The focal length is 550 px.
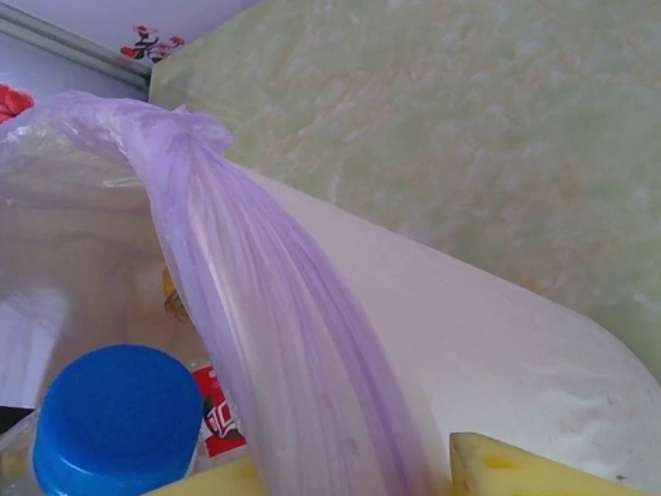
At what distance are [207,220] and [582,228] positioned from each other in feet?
1.004

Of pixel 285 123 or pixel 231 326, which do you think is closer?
pixel 231 326

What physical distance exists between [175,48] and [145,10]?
0.287 ft

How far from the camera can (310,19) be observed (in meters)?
0.578

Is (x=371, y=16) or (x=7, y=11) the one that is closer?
(x=371, y=16)

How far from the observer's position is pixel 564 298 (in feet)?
1.113

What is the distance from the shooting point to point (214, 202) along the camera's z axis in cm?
9.4

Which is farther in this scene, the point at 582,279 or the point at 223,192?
the point at 582,279

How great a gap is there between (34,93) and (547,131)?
707mm

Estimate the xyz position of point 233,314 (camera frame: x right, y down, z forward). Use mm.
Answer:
(-15, 10, 85)

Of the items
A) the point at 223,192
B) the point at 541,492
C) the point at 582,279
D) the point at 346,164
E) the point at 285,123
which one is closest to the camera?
the point at 541,492

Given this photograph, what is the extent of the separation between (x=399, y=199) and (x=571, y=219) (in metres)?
0.146

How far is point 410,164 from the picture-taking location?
447 millimetres

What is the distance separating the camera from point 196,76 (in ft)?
2.393

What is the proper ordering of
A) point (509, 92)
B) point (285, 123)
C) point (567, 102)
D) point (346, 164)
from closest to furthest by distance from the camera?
point (567, 102) < point (509, 92) < point (346, 164) < point (285, 123)

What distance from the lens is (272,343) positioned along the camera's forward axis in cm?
8.5

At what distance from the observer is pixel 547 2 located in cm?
38.4

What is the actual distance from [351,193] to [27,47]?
565mm

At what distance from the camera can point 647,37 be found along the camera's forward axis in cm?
32.9

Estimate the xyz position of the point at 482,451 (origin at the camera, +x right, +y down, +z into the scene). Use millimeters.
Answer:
(24, 32, 84)

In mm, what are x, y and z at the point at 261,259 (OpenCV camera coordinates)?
(-11, 2, 89)

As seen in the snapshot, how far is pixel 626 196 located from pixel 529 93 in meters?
0.106

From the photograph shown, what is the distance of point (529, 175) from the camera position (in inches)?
14.61
